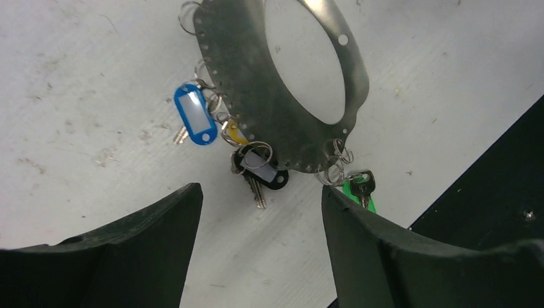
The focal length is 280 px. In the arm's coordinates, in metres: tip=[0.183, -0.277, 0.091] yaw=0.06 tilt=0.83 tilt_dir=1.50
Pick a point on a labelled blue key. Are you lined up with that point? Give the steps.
Labelled blue key: at (189, 99)
Going straight down, the gripper lands at: (251, 171)
Gap right in the picture: about -0.049 m
Gap up in the picture: about 0.056 m
Picture right, in the arm's axes = (cos(yaw), sin(yaw)) = (cos(0.06), sin(0.06)) = (0.998, 0.060)
Picture up, in the arm's axes = (-sin(yaw), cos(yaw)) = (-0.060, 0.998)
Move = gap right * picture right + gap up * picture up = -0.049 * (0.998, 0.060) + 0.056 * (-0.060, 0.998) = (-0.052, 0.053) m
Goal = tip + move = (0.183, -0.277) + (-0.052, 0.053) = (0.131, -0.224) m
Length of the move = sqrt((-0.052)^2 + 0.053^2) = 0.074 m
Lined up (within 0.02 m)? 0.074 >= 0.02, so no
